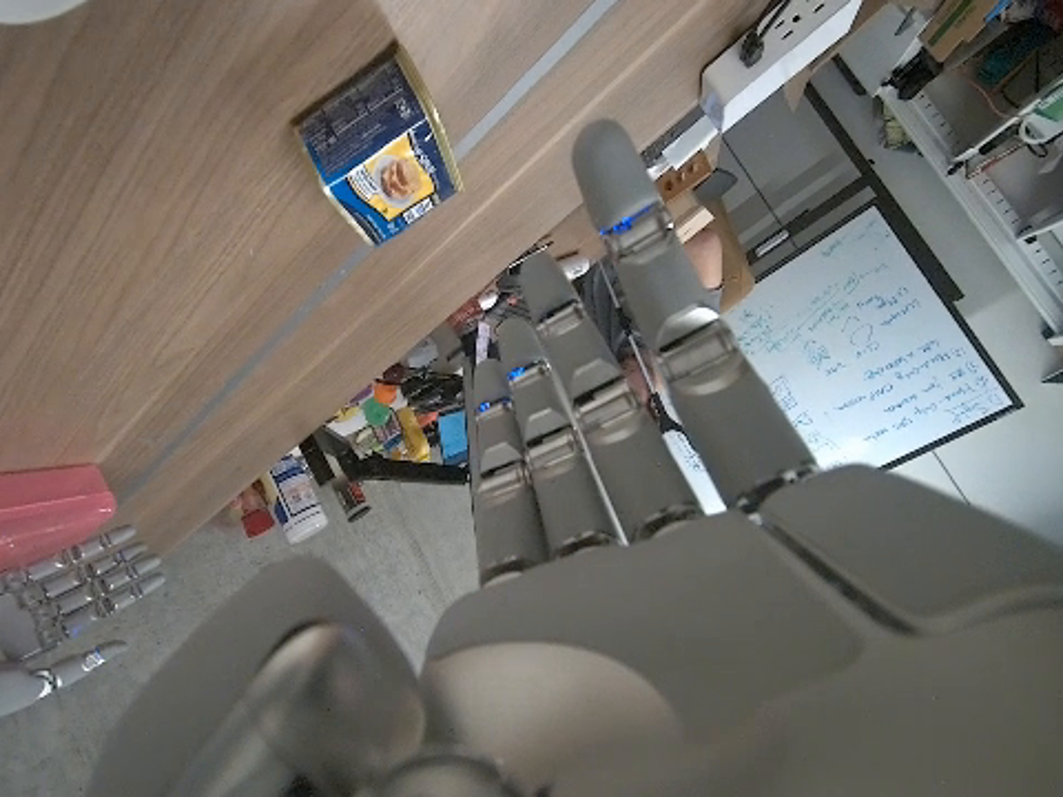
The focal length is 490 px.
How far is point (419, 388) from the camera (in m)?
1.429
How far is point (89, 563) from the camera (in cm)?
51.5
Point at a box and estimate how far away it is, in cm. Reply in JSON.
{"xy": [384, 149], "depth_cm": 29.6}
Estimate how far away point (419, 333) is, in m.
0.723
